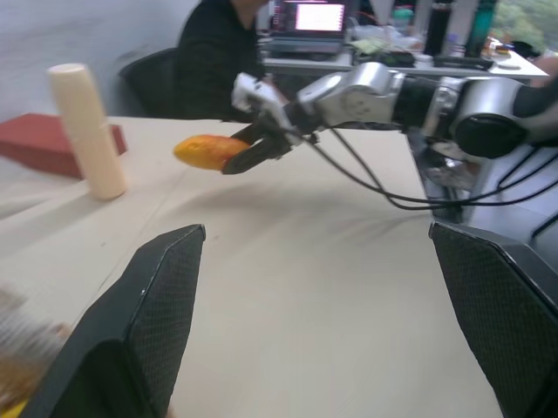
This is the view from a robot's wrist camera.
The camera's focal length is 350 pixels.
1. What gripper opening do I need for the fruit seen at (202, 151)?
I'd say 4.7 centimetres.
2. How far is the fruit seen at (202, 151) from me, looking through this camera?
It's about 47.6 centimetres away.
